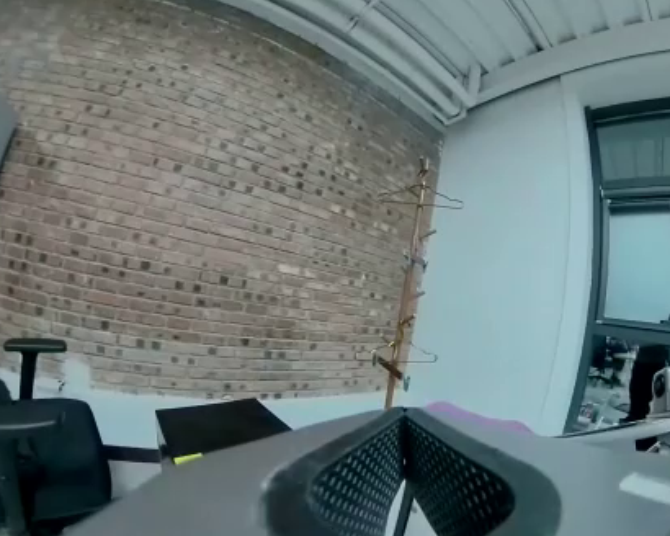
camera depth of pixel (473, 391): 46.4 in.
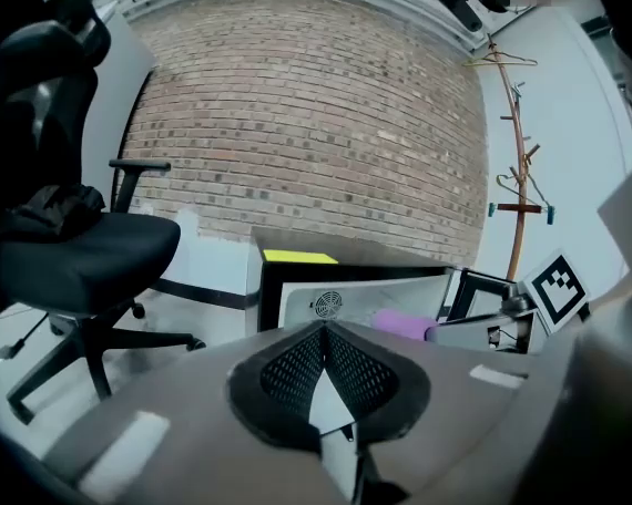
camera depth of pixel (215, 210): 30.1 in.
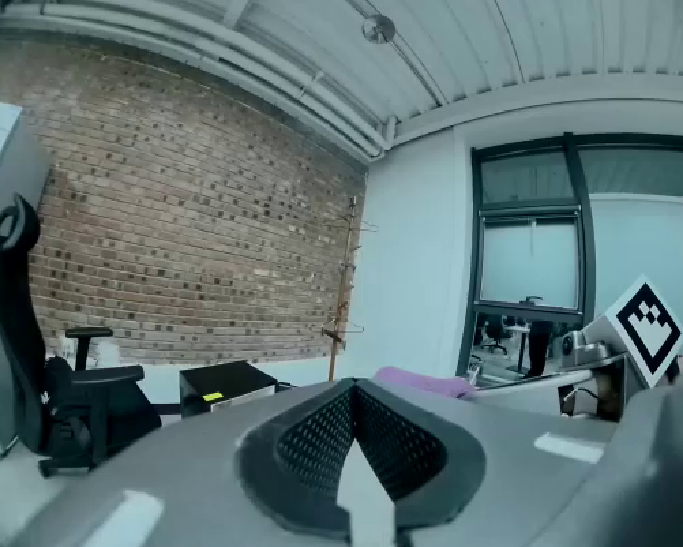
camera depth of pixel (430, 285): 60.8 in.
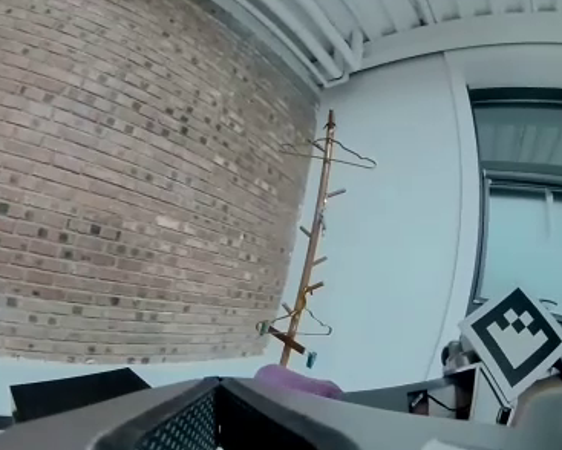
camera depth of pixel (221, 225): 48.6 in.
